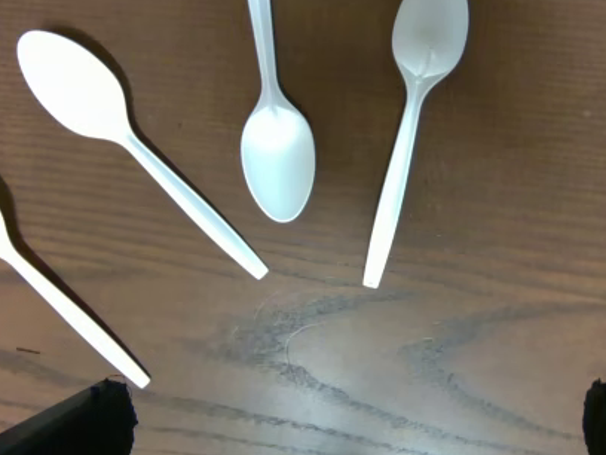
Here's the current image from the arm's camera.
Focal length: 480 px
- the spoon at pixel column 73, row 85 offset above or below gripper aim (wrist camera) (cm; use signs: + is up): +3.4
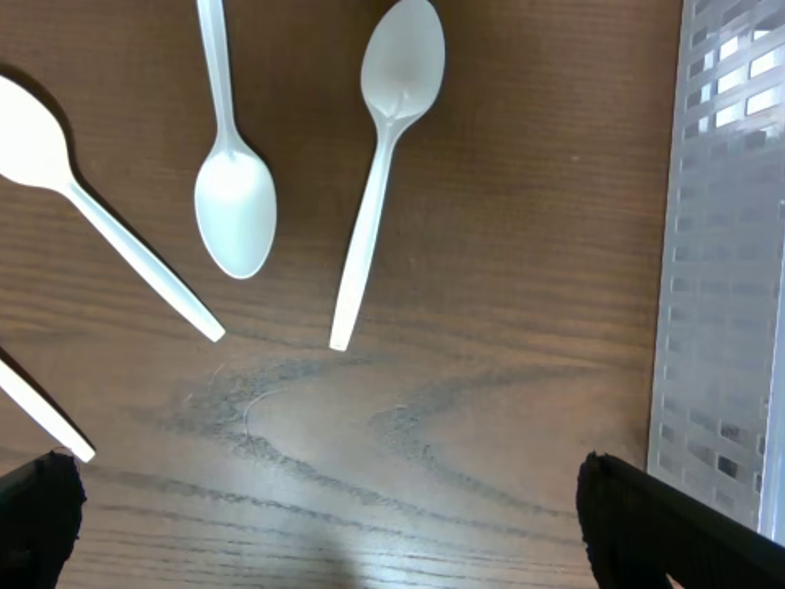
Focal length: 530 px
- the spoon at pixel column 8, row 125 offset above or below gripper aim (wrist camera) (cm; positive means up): +3.5
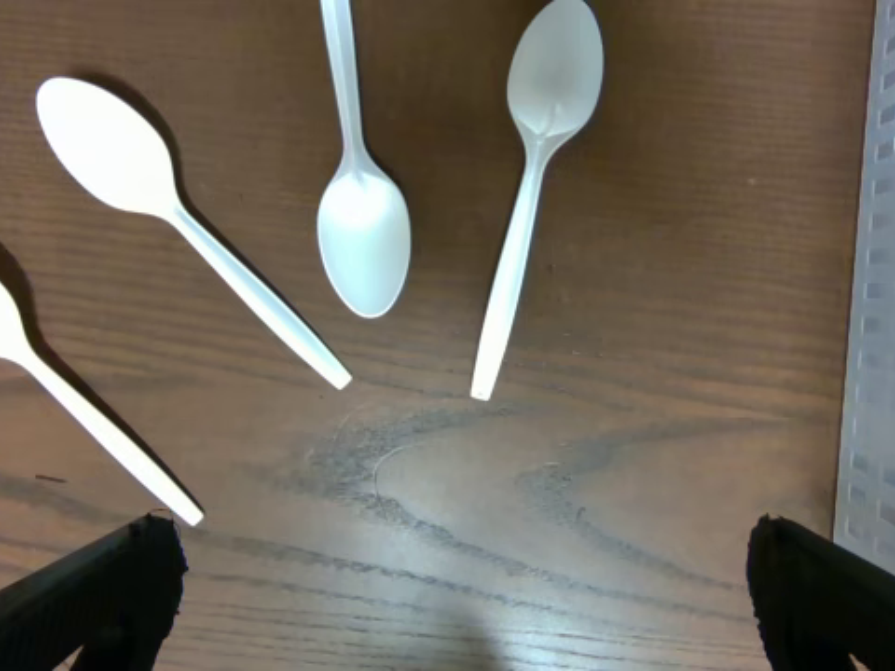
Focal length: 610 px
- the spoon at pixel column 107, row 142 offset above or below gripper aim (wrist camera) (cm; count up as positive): +3.5
